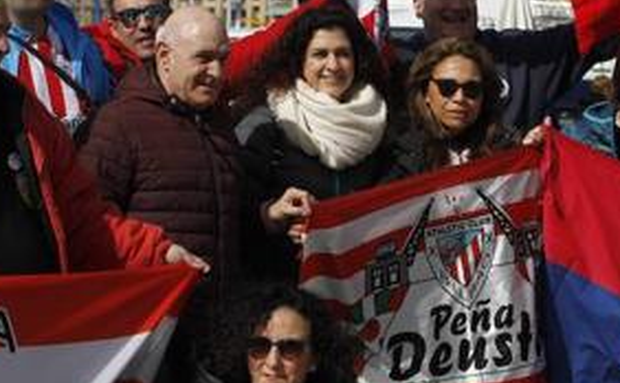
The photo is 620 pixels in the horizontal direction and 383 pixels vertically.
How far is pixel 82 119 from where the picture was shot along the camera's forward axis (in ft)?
23.4

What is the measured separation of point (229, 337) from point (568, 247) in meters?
1.79

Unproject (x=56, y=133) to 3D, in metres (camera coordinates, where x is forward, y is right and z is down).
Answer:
(5.76, -0.70, -0.16)

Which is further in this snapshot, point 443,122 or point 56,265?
point 443,122

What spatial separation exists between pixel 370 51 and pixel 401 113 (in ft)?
0.84

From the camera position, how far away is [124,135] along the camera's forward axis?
6.42 m

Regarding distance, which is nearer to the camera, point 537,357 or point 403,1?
point 537,357

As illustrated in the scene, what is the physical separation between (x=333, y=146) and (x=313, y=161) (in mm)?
89

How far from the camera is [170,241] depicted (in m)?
6.16

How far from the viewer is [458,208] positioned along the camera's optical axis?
710 centimetres

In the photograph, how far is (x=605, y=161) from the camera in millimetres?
7304

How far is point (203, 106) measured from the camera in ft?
21.3

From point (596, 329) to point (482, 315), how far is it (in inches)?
17.6

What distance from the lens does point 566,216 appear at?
288 inches

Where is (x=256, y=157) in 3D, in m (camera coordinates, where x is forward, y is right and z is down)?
(6.90, -0.18, -0.11)

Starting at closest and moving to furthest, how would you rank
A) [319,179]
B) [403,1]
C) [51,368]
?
1. [51,368]
2. [319,179]
3. [403,1]

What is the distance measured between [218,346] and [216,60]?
3.21ft

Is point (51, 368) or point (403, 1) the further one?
point (403, 1)

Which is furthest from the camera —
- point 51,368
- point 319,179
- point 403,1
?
point 403,1

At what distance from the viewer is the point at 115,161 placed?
21.0 feet

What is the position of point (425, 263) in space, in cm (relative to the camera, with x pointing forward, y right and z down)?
(709, 39, 24)

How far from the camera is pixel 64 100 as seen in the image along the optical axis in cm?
728

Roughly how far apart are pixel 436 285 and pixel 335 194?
0.46 m
